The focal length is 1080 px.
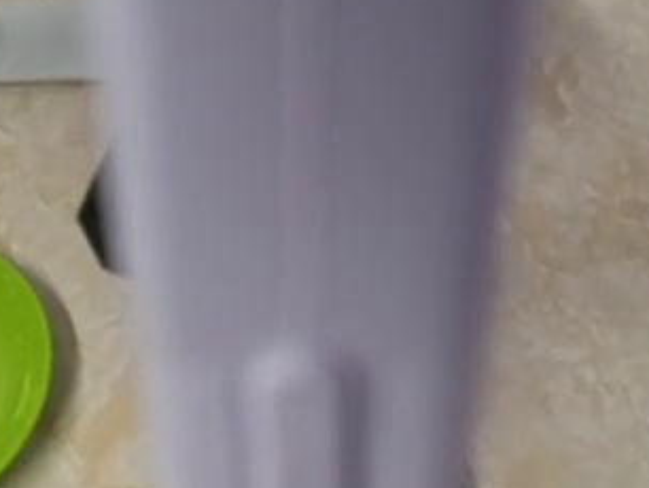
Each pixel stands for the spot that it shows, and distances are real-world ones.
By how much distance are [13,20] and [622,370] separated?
388 mm

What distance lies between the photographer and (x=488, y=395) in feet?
1.553

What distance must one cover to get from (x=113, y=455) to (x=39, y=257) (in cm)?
11.4

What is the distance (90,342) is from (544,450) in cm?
20.8

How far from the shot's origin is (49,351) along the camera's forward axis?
46.6cm

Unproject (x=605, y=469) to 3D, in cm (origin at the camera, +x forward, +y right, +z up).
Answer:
(45.2, 12.0, -9.7)

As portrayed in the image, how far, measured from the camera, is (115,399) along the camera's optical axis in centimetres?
47.2

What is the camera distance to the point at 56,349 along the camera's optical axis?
1.598ft

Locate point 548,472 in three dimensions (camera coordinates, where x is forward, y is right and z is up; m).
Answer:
(0.452, 0.095, -0.097)

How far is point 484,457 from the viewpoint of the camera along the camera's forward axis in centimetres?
45.6

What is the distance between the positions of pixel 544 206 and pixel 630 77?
10.8cm

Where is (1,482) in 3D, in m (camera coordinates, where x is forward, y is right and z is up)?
(0.448, -0.138, -0.103)

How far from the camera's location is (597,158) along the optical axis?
552 mm

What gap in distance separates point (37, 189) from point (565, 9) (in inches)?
12.48

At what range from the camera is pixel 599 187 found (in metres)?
0.540

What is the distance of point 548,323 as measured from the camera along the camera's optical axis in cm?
49.4

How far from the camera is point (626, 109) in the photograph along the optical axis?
0.571 m
